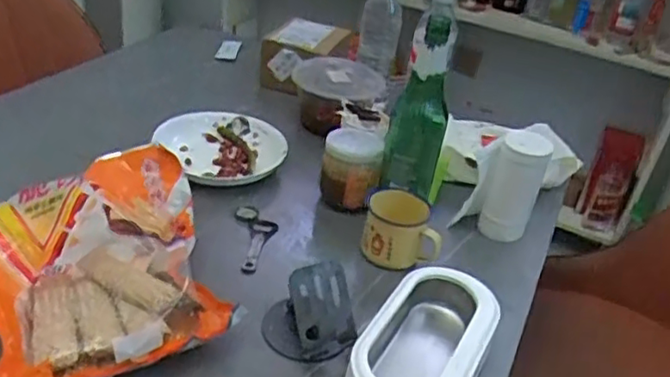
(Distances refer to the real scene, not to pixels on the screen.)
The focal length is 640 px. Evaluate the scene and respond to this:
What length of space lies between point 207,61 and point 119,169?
18.98 inches

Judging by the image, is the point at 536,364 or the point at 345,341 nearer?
the point at 345,341

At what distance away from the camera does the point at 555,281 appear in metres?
1.10

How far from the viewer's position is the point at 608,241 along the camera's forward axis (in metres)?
2.05

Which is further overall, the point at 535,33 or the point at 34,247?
the point at 535,33

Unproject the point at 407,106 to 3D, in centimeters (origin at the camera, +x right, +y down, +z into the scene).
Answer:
(8.4, -9.5, 74.2)

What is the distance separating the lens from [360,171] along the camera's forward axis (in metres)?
0.79

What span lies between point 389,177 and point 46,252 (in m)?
0.40

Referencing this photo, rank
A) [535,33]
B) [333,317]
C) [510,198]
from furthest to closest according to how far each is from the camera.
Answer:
[535,33] > [510,198] > [333,317]

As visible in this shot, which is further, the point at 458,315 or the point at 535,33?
the point at 535,33

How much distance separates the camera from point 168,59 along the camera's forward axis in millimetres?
1175

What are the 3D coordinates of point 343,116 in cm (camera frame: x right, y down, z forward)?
(1.1, -10.1, 89.8)

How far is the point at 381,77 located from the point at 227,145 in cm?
26.8

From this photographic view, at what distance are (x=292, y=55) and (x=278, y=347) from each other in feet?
1.82

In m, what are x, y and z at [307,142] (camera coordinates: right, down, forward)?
(-0.043, -0.070, 0.977)

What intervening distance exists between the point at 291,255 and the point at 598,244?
155.1 cm

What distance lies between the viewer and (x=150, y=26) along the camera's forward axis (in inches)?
82.90

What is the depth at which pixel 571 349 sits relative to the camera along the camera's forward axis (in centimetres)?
102.8

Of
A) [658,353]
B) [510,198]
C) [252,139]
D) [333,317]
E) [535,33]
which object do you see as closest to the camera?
[333,317]

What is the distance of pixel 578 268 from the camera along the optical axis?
109.9 centimetres

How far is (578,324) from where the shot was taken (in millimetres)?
1066

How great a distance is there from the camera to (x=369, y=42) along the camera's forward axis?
3.619ft

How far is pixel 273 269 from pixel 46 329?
241 mm
